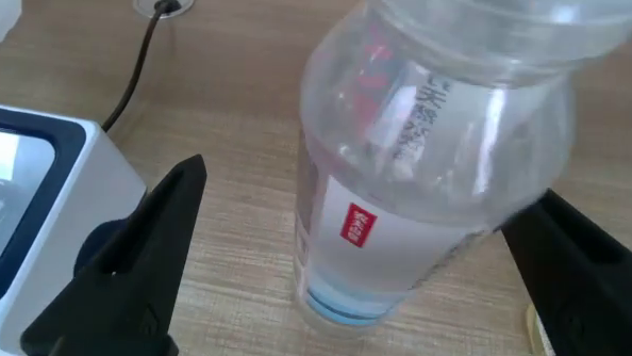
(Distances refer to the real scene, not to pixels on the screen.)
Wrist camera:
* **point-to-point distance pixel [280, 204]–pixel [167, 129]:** 104 millimeters
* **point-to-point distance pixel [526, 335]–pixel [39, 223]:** 250 millimeters
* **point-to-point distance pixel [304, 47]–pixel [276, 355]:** 250 millimeters
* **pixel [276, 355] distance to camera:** 177 millimeters
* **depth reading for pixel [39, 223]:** 141 millimeters
